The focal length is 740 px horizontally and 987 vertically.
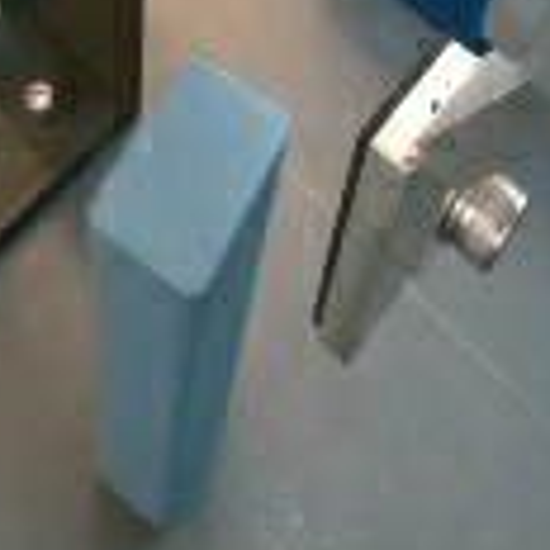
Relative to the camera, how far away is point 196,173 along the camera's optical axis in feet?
0.480

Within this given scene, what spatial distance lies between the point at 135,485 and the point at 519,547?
0.382 ft

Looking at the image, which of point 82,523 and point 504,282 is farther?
point 504,282

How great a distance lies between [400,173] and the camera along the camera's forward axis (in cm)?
10.8

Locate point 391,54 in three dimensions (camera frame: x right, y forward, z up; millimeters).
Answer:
(46, 316, 68)

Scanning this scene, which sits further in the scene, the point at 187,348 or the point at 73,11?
the point at 73,11

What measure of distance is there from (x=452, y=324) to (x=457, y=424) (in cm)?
2.8

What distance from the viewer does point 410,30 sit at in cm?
32.4

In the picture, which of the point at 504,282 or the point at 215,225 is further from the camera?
the point at 504,282

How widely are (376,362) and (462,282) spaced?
0.138 feet

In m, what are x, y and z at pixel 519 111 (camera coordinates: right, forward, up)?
(0.028, 0.094, 0.015)

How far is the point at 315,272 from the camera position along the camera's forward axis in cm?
26.5

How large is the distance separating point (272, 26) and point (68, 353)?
14.0cm

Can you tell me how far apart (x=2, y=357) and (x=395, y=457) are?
12.8 centimetres

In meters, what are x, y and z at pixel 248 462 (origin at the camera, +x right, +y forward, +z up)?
(-0.009, 0.232, -0.044)

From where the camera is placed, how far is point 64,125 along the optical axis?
26.4 centimetres

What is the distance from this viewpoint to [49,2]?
27.4 cm

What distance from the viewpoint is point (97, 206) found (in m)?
0.139

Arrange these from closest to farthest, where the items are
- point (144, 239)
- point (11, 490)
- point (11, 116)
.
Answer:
point (144, 239) → point (11, 490) → point (11, 116)

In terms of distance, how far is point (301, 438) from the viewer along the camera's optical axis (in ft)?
0.783

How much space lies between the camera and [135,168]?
14.5cm

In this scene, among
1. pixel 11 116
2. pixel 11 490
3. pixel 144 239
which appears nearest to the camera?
pixel 144 239

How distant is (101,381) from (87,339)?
0.065m
